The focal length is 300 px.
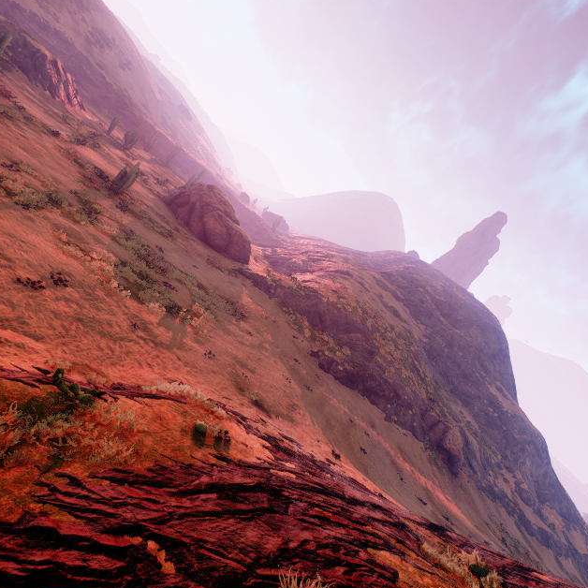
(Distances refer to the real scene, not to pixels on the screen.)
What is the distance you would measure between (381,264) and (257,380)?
62370 millimetres

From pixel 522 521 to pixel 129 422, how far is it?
46.1m

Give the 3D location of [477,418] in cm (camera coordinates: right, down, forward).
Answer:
(2578, 1759, 4235)

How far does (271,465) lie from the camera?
613cm

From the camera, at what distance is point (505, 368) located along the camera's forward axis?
5778 cm

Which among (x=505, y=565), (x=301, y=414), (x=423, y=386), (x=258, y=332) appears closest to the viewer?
(x=505, y=565)

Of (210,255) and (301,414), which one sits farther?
(210,255)

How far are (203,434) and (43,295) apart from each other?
754cm

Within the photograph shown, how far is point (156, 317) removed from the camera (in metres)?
13.2

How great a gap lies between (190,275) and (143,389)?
14527mm

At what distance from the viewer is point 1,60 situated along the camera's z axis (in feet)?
90.0

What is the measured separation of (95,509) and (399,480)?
20203 mm

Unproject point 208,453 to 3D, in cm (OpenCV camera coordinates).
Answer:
(-158, 294, 551)

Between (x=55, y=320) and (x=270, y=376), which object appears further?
(x=270, y=376)

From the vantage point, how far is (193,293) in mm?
18291

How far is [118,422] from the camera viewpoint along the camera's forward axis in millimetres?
4566

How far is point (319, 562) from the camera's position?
301 centimetres

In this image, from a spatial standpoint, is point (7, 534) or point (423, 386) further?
point (423, 386)

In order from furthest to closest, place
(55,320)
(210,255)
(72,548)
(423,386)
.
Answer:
(423,386), (210,255), (55,320), (72,548)

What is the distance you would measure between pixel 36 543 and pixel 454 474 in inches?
1363

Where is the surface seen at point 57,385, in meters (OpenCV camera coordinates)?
(-3.42, 1.32, 4.32)

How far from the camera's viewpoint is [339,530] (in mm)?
3836

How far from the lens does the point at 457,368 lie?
47880 mm
